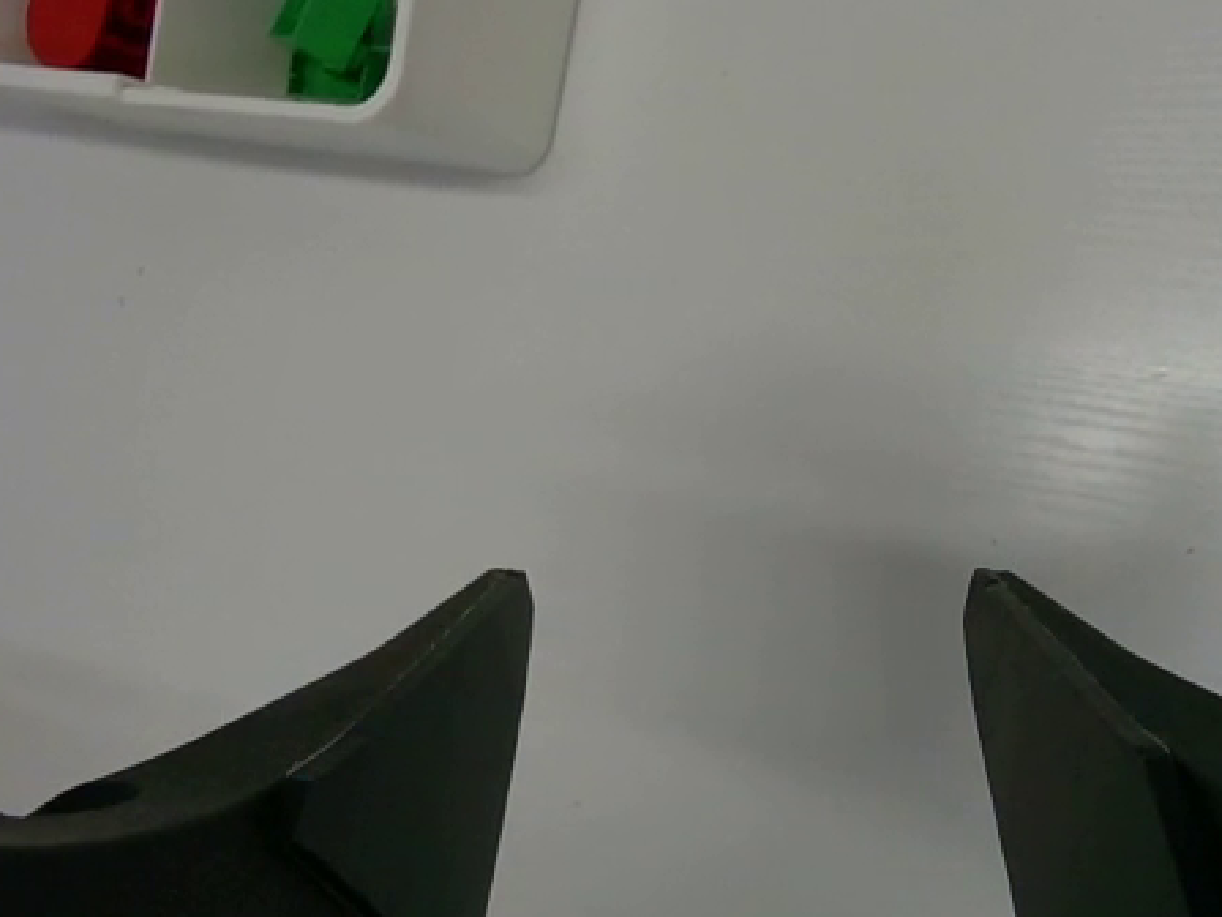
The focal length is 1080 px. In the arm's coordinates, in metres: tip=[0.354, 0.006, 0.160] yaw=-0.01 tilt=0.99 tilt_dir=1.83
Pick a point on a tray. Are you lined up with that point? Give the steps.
Tray: at (514, 50)
Spot straight below the gripper: (978, 561)
Error right in the picture ≈ -0.131 m
Error up in the picture ≈ 0.157 m
Picture right, in the arm's axes = (cos(yaw), sin(yaw)) = (cos(-0.01), sin(-0.01)) = (1.000, -0.010)
Picture up, in the arm's axes = (-sin(yaw), cos(yaw)) = (0.010, 1.000)
Move = error right × picture right + error up × picture up = -0.131 × (1.000, -0.010) + 0.157 × (0.010, 1.000) = (-0.129, 0.158) m
New position = tip + move = (0.354, 0.006) + (-0.129, 0.158) = (0.225, 0.164) m
Length of the move = √((-0.129)² + 0.158²) = 0.204 m
Lined up (within 0.02 m)? 0.204 ≥ 0.02, so no
